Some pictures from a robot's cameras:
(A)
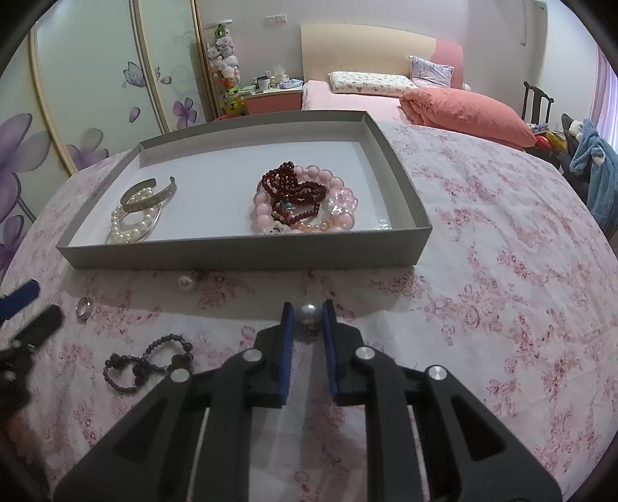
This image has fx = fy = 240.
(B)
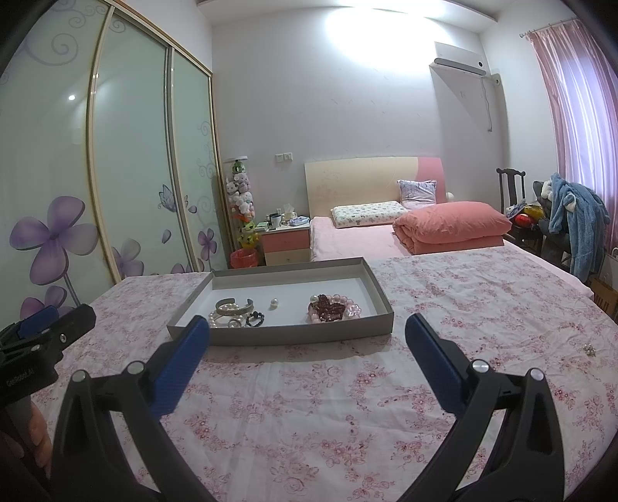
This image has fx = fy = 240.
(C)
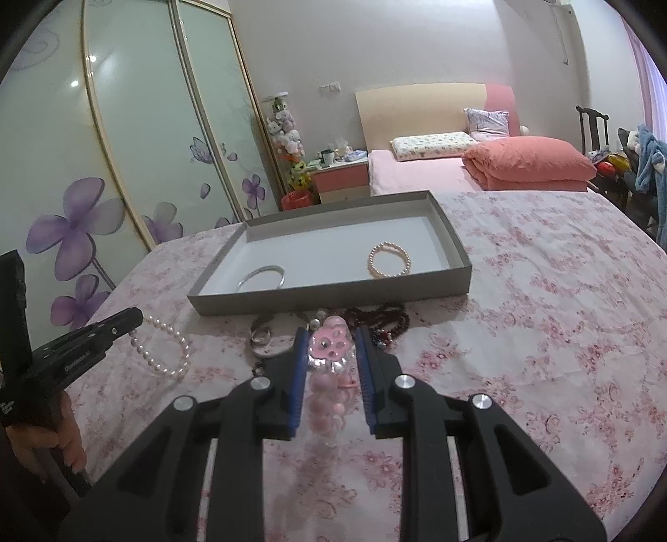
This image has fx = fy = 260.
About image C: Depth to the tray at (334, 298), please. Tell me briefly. 250 millimeters or so.
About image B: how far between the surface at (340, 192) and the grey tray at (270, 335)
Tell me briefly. Somewhere around 2131 millimeters.
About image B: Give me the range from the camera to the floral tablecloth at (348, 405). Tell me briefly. Depth: 197 millimeters.
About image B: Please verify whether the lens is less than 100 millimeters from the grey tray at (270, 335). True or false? false
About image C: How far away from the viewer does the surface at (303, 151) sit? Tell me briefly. 2078 millimeters.
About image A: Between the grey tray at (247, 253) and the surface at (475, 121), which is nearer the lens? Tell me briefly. Closer: the grey tray at (247, 253)
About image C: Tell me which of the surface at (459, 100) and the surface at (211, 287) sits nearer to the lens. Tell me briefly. The surface at (211, 287).
